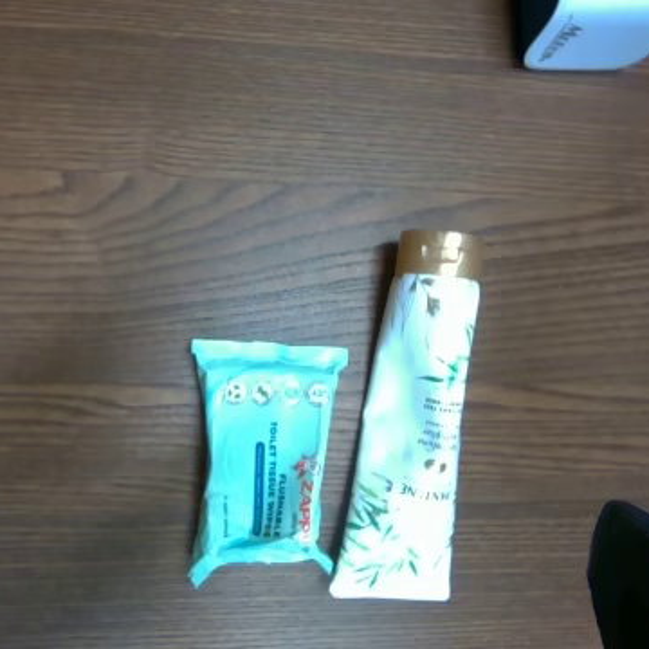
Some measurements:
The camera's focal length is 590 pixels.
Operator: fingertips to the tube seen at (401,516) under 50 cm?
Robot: yes
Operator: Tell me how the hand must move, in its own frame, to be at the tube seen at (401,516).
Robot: Measured from the fingertips in the gripper's own frame, the tube seen at (401,516) lies 6.9 cm to the right, 15.9 cm down and 16.8 cm forward.
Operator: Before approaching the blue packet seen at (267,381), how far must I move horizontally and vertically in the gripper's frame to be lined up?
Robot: It's 0.3 cm to the left and 9.5 cm down in the gripper's frame.
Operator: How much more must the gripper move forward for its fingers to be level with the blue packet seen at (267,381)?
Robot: Around 20.3 cm forward.
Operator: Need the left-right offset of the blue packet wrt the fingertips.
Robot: Around 0.3 cm to the left.
